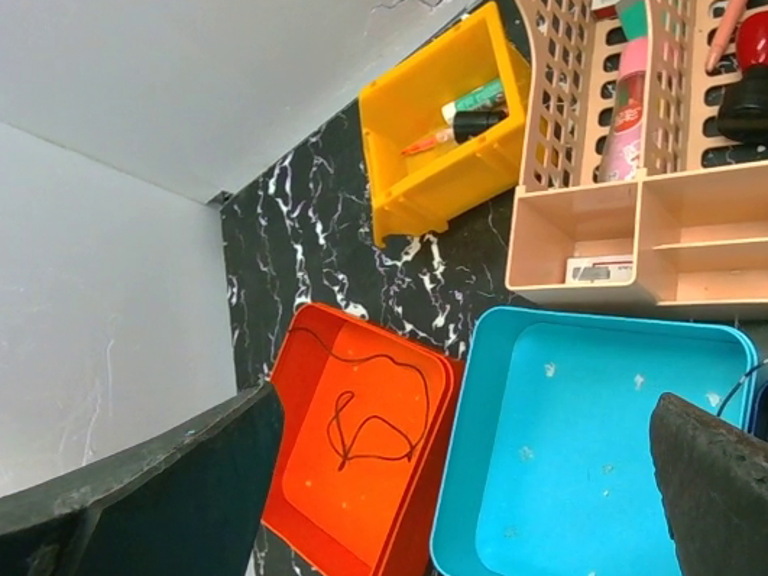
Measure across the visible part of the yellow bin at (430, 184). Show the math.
Real span ≈ 13.3 cm
Edges: (399, 66), (484, 200)
Span in pixels = √((484 − 399)² + (200 − 66)²) = 159 px
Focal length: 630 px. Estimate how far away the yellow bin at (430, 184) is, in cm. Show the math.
Depth = focal length × real span / span in pixels = 630 × 13.3 / 159 = 52.7 cm
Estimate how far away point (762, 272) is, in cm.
37.8
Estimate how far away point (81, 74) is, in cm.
59.3
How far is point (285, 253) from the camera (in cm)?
66.8
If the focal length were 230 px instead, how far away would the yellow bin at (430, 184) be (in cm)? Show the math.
Depth = focal length × real span / span in pixels = 230 × 13.3 / 159 = 19.2 cm
